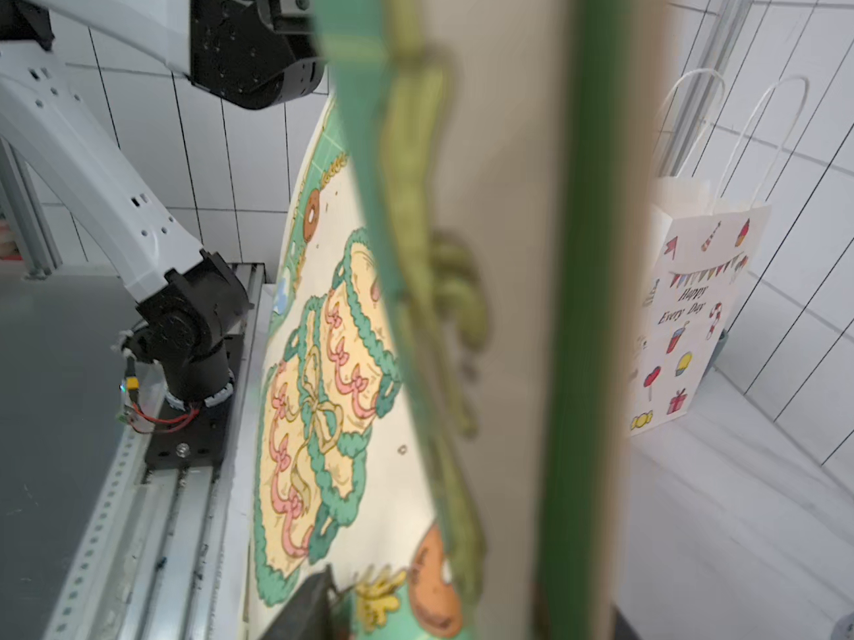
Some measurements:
How far is the bag at (706,232) from the end of the gripper fingers? No need to be exact.
Answer: ~419 mm
